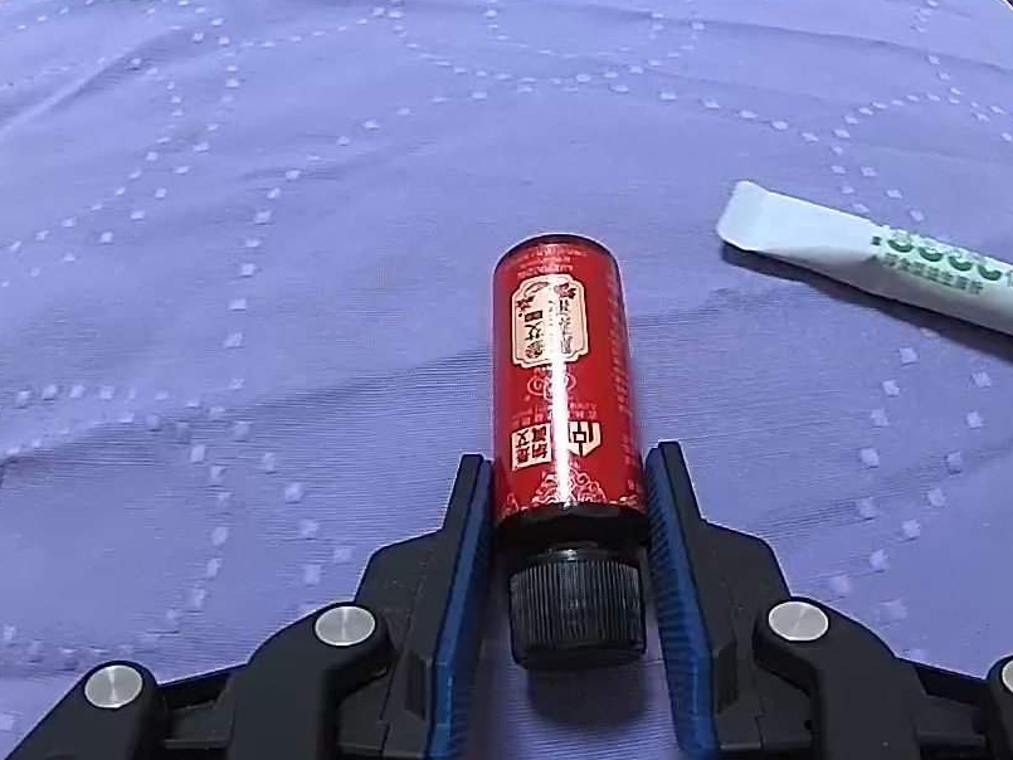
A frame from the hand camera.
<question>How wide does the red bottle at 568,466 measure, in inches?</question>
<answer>0.8in.</answer>
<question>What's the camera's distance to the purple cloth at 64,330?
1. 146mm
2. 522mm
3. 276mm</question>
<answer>1. 146mm</answer>
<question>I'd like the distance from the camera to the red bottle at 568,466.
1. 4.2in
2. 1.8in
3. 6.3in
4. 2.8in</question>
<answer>1. 4.2in</answer>
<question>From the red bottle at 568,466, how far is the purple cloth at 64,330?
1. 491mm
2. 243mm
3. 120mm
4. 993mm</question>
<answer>3. 120mm</answer>
